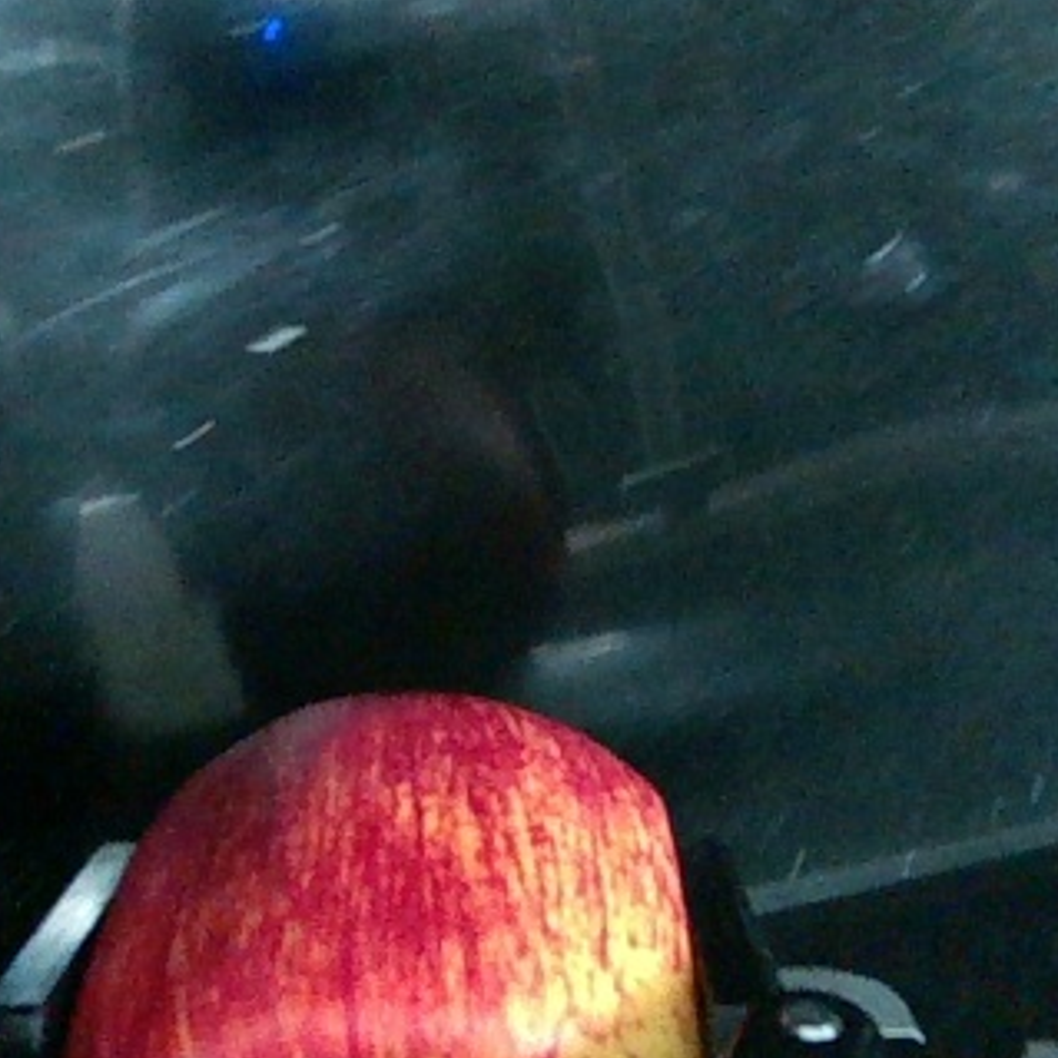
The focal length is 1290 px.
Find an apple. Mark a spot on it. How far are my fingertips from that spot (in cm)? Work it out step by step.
Where the fingertips would meet: at (410, 898), depth ≈ 16.4 cm
Apple: at (396, 946), depth ≈ 11.3 cm
Forward = object depth − fingertip depth = 11.3 − 16.4 = -5.1 cm
Right of the fingertips ≈ 0.2 cm
Down from the fingertips ≈ -1.5 cm
Straight-line distance = √(forward² + right² + down²) = √((-5.1)² + 0.2² + (-1.5)²) = 5.3 cm
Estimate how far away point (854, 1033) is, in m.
0.110
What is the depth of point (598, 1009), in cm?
11.2
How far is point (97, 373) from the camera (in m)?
0.166
